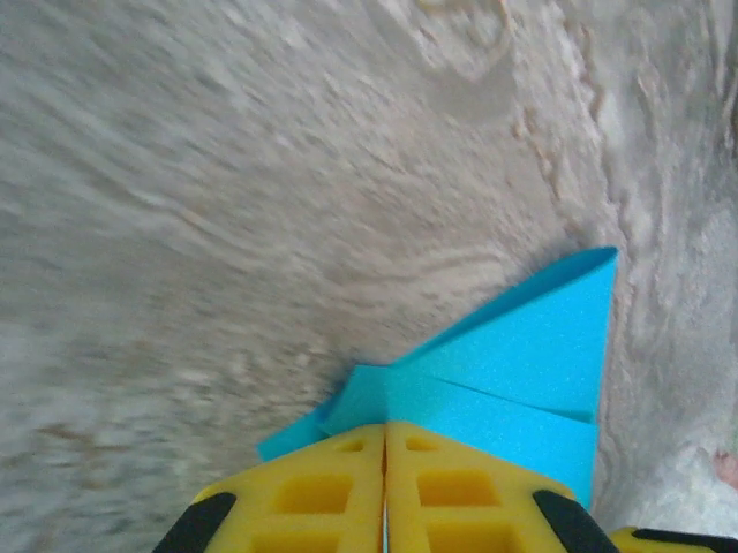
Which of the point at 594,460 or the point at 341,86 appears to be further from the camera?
the point at 594,460

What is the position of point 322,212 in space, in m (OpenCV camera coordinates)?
(-0.008, -0.010, 0.070)

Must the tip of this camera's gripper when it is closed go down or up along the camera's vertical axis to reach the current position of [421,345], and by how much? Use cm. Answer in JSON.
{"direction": "up", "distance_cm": 2.1}

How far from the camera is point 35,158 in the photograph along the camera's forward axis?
0.048 m

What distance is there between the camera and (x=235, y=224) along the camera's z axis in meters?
0.063

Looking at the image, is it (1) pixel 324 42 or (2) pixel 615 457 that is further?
(2) pixel 615 457

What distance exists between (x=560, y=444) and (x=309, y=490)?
0.095 metres

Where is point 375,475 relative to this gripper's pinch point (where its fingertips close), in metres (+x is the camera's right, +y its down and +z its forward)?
(-0.001, -0.005, -0.026)

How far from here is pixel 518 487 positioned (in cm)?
6.3

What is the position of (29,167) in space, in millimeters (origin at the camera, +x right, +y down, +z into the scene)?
(-37, -12, 48)

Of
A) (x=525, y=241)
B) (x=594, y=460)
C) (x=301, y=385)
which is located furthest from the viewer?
(x=594, y=460)

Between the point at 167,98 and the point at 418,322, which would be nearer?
the point at 167,98

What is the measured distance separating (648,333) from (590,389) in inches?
1.58

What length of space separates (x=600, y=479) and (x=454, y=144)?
0.157 m

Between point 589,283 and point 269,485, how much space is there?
0.288 ft

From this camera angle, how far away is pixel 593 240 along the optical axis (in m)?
0.117

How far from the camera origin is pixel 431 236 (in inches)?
3.32

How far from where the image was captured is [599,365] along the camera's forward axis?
133mm

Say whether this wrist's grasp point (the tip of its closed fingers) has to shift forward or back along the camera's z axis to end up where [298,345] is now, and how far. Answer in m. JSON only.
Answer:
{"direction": "back", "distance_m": 0.018}

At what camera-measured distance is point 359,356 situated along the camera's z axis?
0.273 ft

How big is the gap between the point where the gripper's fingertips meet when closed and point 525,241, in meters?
0.054

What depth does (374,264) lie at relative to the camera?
0.258 feet

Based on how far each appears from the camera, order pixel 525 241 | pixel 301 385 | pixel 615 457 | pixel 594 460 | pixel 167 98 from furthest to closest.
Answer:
pixel 615 457, pixel 594 460, pixel 525 241, pixel 301 385, pixel 167 98

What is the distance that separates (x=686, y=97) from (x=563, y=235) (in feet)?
0.188

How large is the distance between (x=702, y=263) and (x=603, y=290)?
8.0 centimetres

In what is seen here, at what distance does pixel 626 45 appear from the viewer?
100 millimetres

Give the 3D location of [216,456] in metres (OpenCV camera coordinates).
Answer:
(-0.026, 0.029, 0.072)
